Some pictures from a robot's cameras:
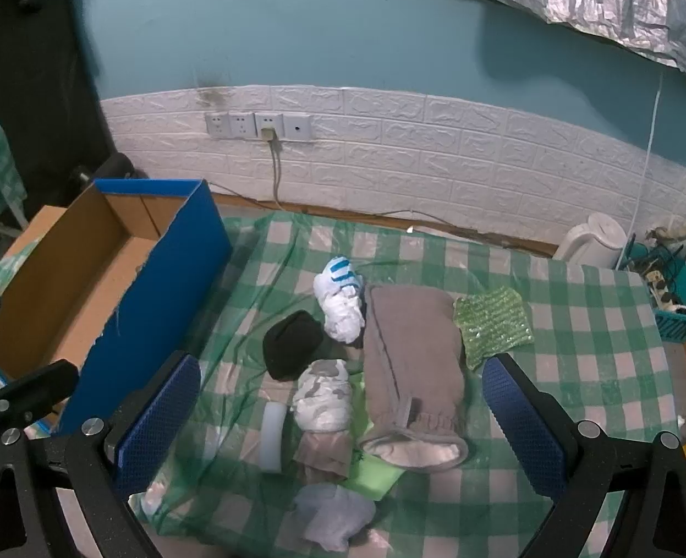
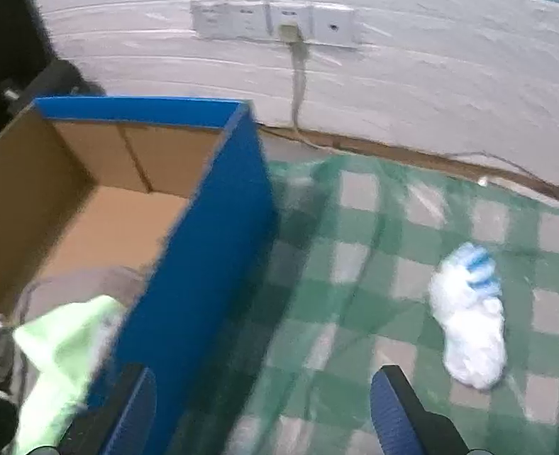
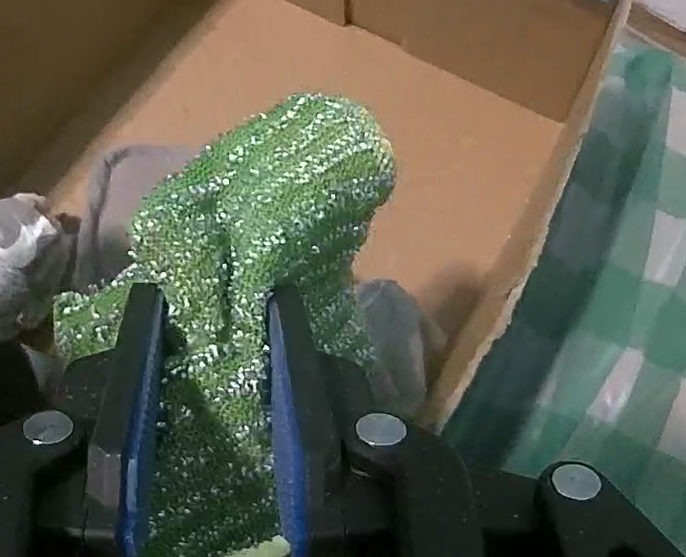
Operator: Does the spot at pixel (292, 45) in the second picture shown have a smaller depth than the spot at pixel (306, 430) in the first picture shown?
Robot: No
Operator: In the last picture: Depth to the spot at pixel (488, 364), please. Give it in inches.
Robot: About 10.3 inches
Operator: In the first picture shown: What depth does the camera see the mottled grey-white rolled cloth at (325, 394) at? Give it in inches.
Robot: About 10.9 inches
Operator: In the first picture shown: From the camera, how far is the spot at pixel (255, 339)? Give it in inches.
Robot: About 13.7 inches
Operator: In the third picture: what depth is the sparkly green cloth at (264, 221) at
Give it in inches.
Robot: About 4.8 inches
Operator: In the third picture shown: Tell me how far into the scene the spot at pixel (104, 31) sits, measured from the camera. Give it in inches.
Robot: About 11.4 inches
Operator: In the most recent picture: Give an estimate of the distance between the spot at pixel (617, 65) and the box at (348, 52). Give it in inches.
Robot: About 5.7 inches
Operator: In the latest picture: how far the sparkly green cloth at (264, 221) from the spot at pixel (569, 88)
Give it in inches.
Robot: About 8.0 inches
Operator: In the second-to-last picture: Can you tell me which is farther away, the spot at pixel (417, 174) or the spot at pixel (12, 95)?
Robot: The spot at pixel (12, 95)
